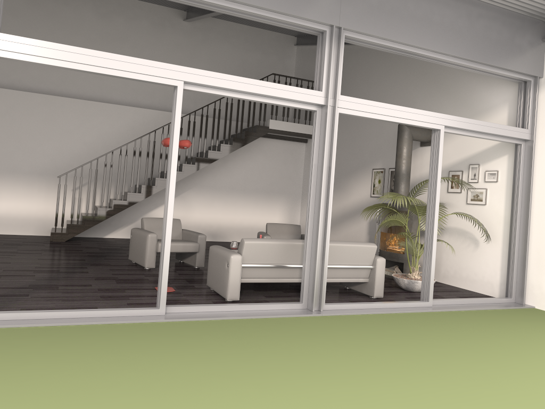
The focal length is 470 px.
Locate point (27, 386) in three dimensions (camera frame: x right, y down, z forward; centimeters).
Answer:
(-141, 115, 272)

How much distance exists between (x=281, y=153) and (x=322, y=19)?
24.2 feet

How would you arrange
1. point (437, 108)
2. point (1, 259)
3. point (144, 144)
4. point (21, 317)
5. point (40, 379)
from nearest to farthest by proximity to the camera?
point (40, 379) → point (21, 317) → point (1, 259) → point (437, 108) → point (144, 144)

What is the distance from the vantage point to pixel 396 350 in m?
3.92

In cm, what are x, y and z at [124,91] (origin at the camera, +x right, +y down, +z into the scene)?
(-366, -234, 1165)

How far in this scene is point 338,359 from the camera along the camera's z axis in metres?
3.59

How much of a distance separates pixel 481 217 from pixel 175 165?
491 cm

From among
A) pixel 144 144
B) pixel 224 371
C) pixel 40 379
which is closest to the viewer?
pixel 40 379

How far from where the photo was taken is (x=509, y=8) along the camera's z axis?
6033 millimetres

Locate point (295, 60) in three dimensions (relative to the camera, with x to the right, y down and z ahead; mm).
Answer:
(664, -3592, 13532)

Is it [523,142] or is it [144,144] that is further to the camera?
[144,144]

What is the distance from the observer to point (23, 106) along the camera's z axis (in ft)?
32.4

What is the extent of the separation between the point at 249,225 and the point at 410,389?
8.97 metres

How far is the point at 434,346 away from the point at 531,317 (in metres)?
2.27

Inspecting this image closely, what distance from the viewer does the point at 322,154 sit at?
5050 mm

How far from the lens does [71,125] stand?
33.6 ft

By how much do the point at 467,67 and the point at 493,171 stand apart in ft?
5.80

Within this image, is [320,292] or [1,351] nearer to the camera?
[1,351]

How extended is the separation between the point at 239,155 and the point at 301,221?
7.91 feet

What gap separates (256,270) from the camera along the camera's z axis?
5.39 metres

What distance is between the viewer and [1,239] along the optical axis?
8.89m

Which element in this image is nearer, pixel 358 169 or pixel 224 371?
pixel 224 371

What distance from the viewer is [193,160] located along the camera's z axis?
34.3 ft
